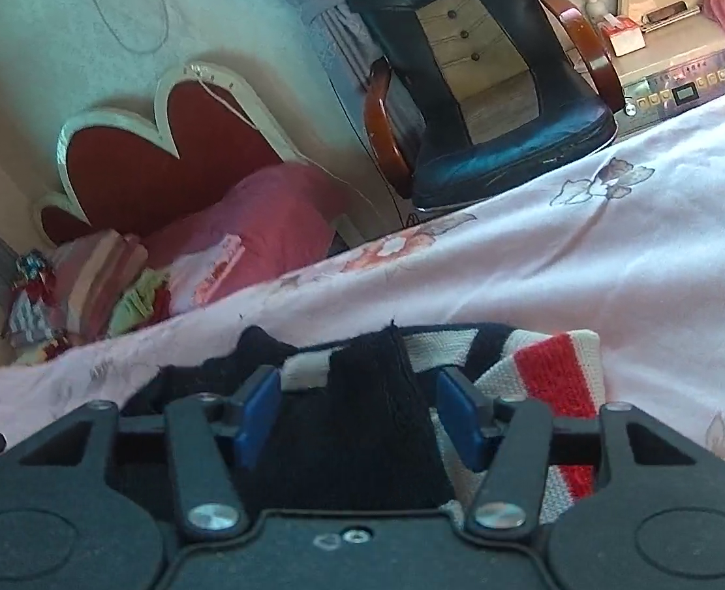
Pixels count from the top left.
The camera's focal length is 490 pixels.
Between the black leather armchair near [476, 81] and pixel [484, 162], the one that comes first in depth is pixel [484, 162].
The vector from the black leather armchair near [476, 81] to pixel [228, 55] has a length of 0.8 m.
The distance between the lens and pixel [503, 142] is 1.0 m.
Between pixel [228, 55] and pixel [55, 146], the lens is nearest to pixel [228, 55].
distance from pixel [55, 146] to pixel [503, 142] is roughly 1.9 m
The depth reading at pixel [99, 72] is 1.5 m.
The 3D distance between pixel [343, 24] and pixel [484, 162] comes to 0.6 m.
